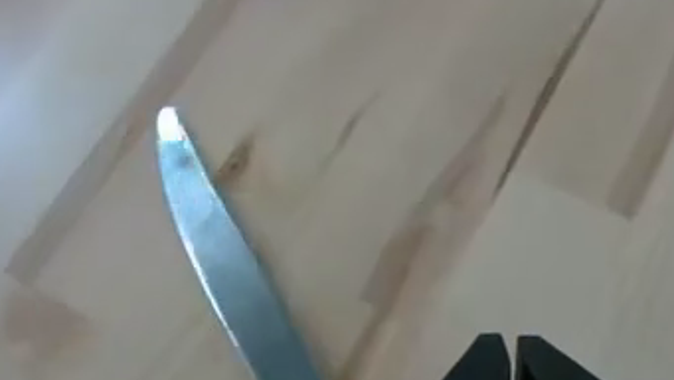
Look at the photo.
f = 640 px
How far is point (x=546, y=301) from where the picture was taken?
about 0.190 m
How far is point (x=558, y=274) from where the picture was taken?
about 0.193 m
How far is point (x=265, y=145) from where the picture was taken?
about 0.229 m
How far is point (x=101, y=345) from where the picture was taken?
about 0.213 m
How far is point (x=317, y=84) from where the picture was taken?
about 0.234 m
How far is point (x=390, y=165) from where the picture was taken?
about 0.217 m
